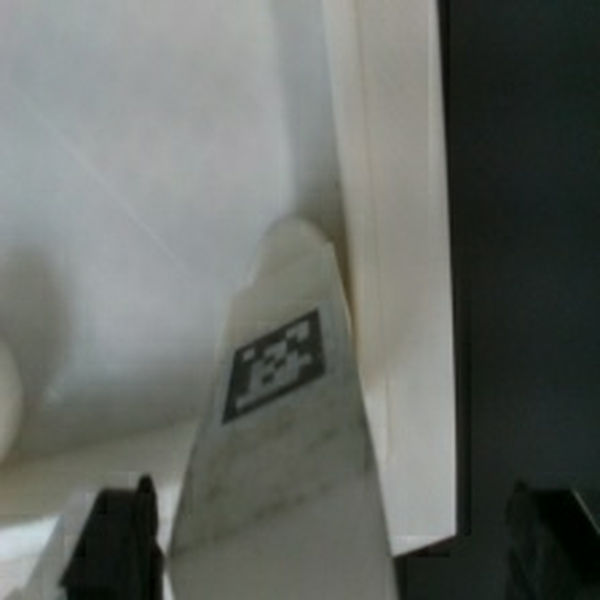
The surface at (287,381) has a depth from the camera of 0.080 m.
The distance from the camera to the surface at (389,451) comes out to 0.130 m.
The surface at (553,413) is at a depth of 0.162 m.
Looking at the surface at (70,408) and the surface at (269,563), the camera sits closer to the surface at (269,563).
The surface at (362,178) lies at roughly 0.116 m from the camera.
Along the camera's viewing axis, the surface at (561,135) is 0.144 m out.
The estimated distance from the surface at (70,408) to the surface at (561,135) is 0.179 m.
